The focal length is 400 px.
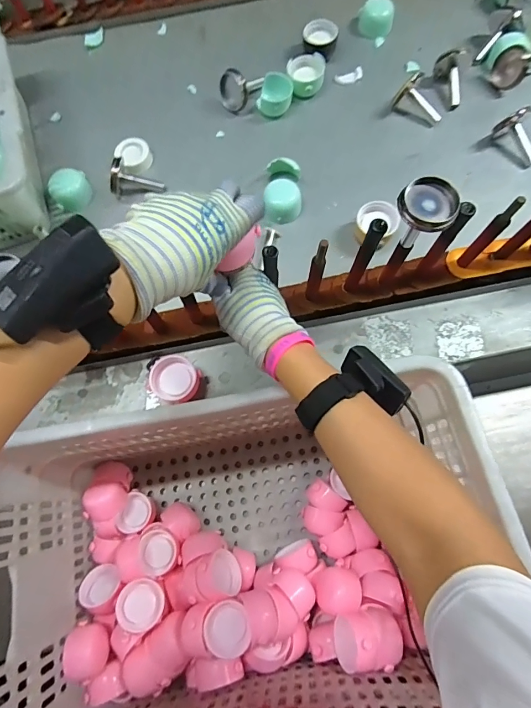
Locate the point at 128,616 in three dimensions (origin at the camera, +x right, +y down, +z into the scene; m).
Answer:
(-0.175, 0.334, 0.504)

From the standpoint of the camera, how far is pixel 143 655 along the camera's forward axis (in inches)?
19.73

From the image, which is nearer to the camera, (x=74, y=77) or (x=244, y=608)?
(x=244, y=608)

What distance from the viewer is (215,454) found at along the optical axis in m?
0.665

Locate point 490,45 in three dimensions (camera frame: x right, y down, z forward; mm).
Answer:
(362, -497, 639)

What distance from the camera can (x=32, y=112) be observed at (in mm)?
678

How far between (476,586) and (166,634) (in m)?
0.430

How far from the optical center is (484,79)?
2.134 feet

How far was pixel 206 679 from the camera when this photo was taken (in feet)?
1.592

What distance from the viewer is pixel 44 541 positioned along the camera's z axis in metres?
0.501

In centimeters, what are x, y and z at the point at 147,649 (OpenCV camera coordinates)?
(-15.0, 37.4, 50.2)

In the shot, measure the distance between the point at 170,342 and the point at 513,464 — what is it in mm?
570

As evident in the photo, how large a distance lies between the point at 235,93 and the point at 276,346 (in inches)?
19.14

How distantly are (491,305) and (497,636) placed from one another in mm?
440

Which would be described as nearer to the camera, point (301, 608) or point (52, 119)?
point (301, 608)

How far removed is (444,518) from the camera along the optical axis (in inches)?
10.72

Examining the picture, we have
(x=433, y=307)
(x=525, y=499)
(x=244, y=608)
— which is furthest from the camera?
(x=525, y=499)

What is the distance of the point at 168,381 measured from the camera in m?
0.506

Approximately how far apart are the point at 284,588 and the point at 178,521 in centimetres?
18.5

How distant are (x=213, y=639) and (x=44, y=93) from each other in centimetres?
89.2

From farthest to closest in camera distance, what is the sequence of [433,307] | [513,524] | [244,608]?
1. [433,307]
2. [244,608]
3. [513,524]

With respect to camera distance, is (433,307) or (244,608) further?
(433,307)

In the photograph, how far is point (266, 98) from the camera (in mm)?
634
